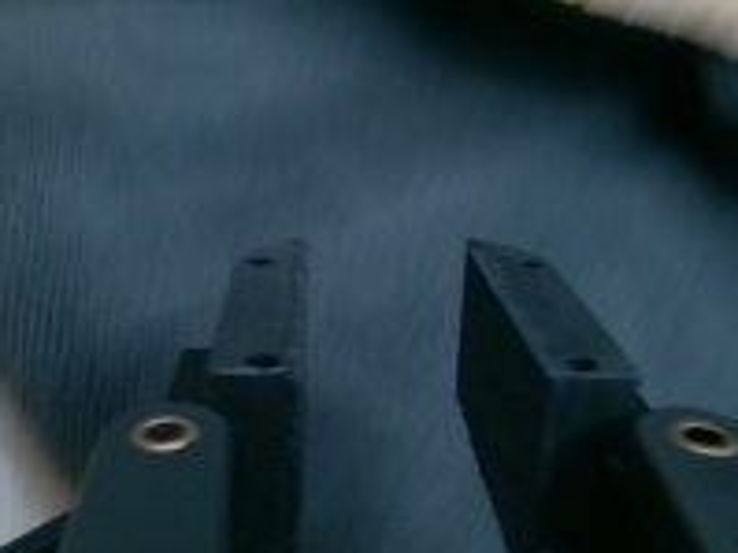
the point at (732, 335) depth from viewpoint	17.5 centimetres.
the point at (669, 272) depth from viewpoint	18.0 centimetres.
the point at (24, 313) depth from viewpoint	11.6 centimetres.
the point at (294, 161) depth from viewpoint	16.0 centimetres.
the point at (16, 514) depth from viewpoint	11.2 centimetres.
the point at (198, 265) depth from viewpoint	12.7 centimetres.
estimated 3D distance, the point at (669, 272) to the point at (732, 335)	1.8 centimetres.
